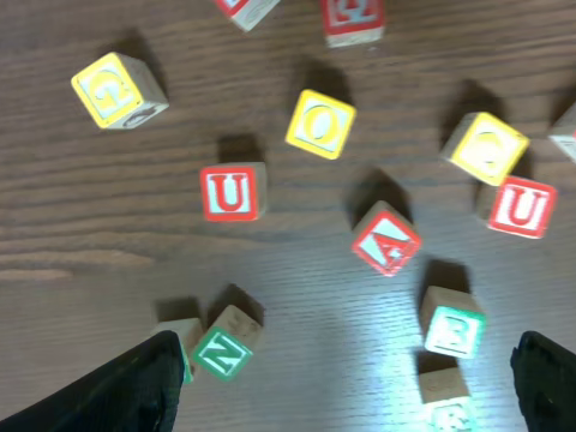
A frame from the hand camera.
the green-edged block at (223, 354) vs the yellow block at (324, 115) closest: the yellow block
